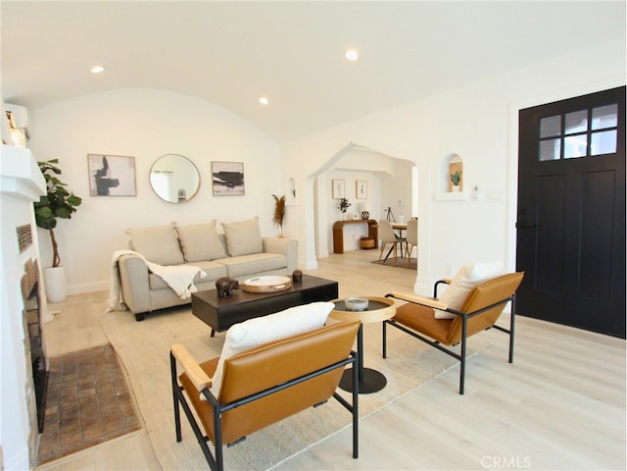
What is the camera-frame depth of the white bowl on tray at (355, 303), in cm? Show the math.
Opposite edges: (344, 304), (369, 304)
Real size across the line of sight ≈ 16.6 cm
Size in the image = 369 - 344 = 25 px
Focal length ≈ 340 px
Depth = focal length * real size / size in the image = 340 * 16.6 / 25 = 225.8 cm
